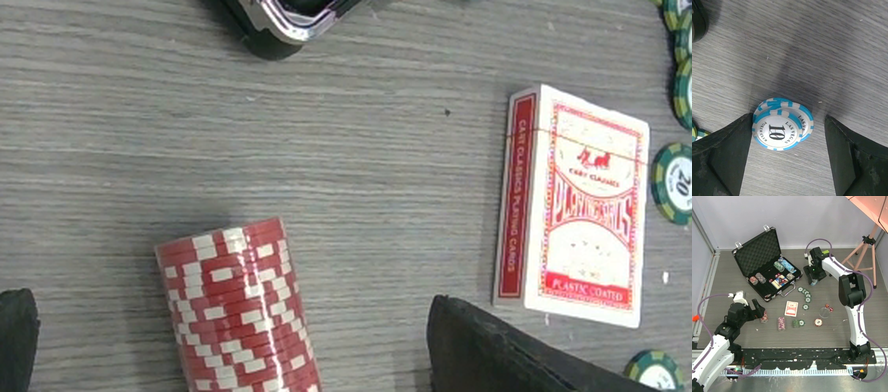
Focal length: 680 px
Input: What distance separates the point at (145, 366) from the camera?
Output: 20.7 centimetres.
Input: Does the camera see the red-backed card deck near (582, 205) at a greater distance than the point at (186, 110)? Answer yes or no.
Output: Yes.
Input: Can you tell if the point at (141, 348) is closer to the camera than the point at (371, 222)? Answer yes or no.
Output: Yes.
